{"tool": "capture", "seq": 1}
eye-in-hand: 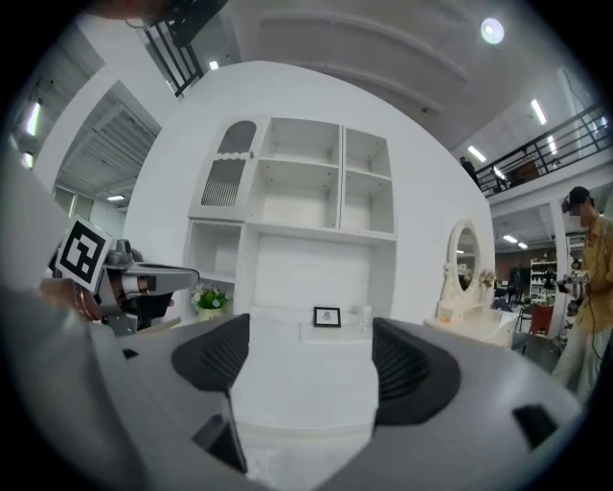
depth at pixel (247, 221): 57.8 centimeters
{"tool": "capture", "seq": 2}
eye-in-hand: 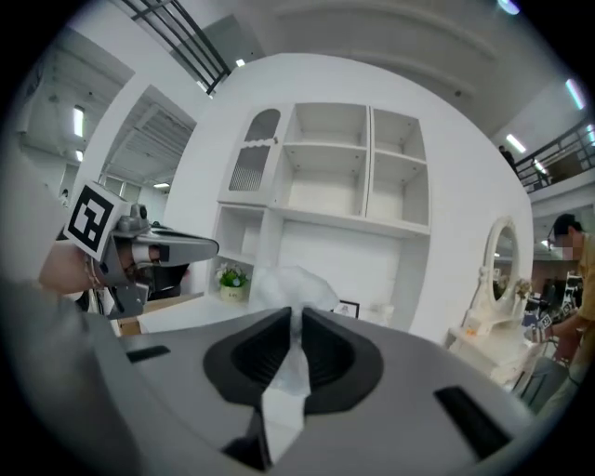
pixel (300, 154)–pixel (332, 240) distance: 48.6 centimeters
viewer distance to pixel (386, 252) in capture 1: 69.4 centimeters
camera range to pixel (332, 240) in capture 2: 76.4 centimeters
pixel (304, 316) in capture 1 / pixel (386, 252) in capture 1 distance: 57.2 centimeters
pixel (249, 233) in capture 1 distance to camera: 64.2 centimeters
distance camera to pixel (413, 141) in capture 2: 54.5 centimeters
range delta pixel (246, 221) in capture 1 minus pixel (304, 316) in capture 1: -19.8 centimeters
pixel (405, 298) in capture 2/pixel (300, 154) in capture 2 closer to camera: pixel (405, 298) in capture 2
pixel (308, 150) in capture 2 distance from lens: 60.8 centimeters
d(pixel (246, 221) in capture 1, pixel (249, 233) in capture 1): 8.1 centimeters
